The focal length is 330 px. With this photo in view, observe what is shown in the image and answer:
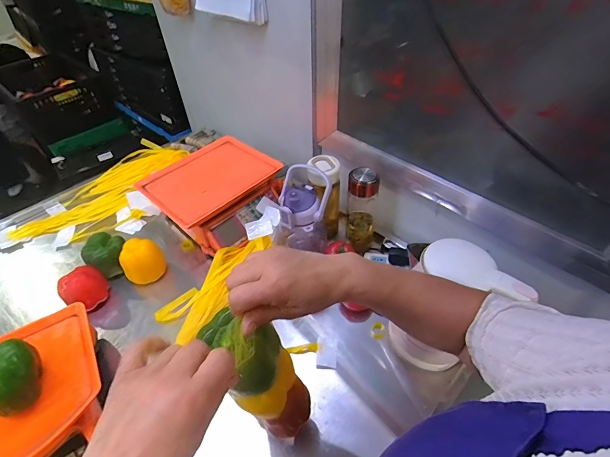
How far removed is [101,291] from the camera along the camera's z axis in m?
0.714

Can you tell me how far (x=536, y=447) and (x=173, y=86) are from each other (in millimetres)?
1509

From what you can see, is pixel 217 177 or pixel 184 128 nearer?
pixel 217 177

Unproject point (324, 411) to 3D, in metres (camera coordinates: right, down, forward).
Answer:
(0.032, 0.312, 0.569)

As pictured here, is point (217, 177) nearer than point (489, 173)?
No

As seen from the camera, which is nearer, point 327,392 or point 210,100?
point 327,392

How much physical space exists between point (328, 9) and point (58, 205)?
2.998 ft

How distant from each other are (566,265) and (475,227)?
15.2cm

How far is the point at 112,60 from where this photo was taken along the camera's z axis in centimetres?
155.4

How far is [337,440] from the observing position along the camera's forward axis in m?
0.540

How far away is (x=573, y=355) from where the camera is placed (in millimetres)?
238

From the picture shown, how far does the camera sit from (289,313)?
0.339 meters

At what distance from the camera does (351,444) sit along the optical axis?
1.761 ft

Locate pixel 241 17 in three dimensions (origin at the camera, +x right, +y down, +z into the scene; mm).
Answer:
(-148, -495, 781)

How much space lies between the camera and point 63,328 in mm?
560

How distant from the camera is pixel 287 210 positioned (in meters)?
0.661

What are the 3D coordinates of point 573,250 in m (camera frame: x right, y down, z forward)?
(0.427, 0.034, 0.530)

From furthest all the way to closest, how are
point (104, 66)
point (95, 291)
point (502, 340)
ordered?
1. point (104, 66)
2. point (95, 291)
3. point (502, 340)

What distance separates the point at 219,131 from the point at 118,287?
26.79 inches

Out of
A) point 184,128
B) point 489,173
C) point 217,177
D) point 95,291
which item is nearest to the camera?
point 95,291

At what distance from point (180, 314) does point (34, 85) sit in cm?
241.3

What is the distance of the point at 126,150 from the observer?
1.713m

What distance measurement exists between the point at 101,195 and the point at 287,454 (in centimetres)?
89.5
